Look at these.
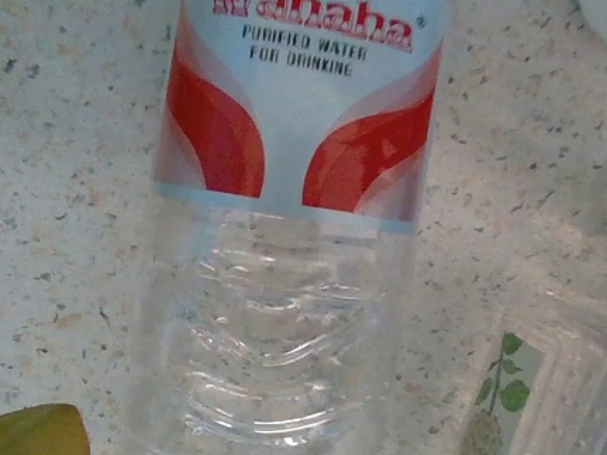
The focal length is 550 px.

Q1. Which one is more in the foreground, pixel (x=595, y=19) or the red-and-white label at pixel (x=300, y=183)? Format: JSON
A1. {"result": "red-and-white label at pixel (x=300, y=183)"}

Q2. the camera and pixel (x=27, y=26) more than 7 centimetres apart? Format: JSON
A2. {"result": true}

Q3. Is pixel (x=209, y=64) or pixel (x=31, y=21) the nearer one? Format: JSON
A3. {"result": "pixel (x=209, y=64)"}

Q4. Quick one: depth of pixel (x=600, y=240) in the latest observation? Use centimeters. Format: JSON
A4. {"result_cm": 16.7}

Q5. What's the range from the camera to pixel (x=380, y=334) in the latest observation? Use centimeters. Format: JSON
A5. {"result_cm": 16.8}

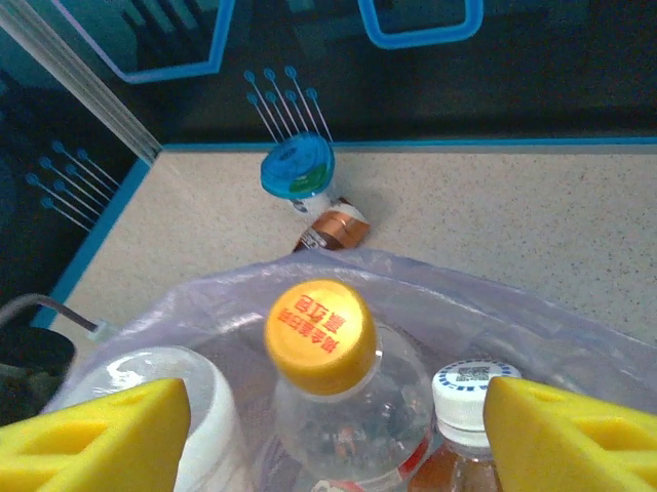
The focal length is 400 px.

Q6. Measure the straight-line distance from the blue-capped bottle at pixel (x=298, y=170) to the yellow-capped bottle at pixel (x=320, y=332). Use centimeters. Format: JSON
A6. {"result_cm": 40.8}

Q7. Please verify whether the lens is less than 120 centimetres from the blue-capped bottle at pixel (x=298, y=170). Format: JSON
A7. {"result": true}

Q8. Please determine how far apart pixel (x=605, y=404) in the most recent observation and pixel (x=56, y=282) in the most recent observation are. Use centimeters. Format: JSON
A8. {"result_cm": 84.6}

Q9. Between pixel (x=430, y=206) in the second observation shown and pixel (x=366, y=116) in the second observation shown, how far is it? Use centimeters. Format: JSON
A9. {"result_cm": 17.9}

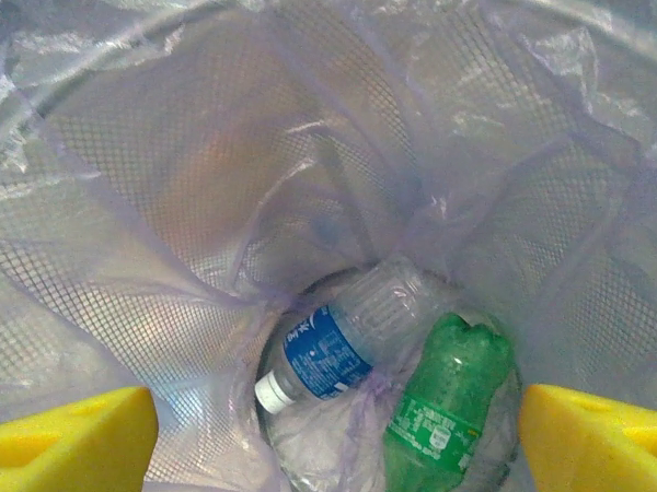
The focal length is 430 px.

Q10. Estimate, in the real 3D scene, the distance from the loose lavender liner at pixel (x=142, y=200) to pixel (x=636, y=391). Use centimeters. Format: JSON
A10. {"result_cm": 22.0}

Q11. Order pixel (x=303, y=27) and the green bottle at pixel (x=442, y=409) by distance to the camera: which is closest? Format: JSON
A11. {"result": "pixel (x=303, y=27)"}

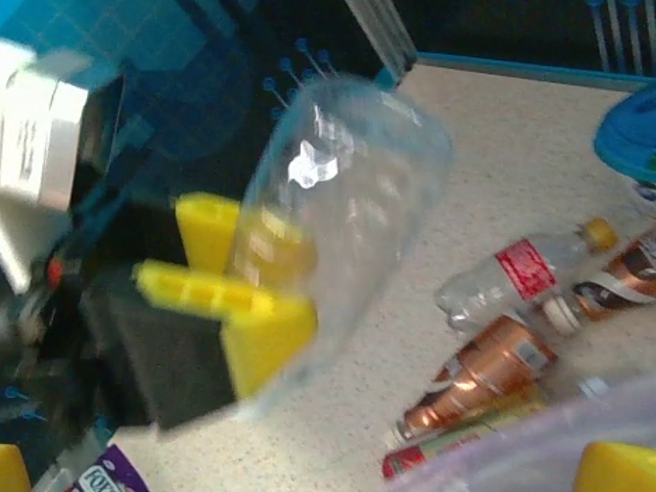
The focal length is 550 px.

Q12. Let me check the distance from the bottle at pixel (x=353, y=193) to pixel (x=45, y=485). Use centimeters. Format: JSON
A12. {"result_cm": 79.1}

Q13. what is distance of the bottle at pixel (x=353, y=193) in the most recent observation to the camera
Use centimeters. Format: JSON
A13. {"result_cm": 16.8}

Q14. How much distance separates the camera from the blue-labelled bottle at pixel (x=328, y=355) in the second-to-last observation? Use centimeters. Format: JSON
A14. {"result_cm": 31.6}

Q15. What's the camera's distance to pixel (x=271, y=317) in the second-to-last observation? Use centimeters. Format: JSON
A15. {"result_cm": 35.8}

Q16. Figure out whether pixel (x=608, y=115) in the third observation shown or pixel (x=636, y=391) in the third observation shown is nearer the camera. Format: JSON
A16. {"result": "pixel (x=608, y=115) in the third observation shown"}

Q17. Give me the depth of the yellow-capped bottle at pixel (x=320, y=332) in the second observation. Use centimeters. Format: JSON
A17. {"result_cm": 10.5}

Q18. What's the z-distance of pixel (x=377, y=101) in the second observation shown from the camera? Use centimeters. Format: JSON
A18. {"result_cm": 56.5}

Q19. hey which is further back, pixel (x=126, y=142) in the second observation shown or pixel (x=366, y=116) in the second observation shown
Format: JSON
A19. {"result": "pixel (x=126, y=142) in the second observation shown"}

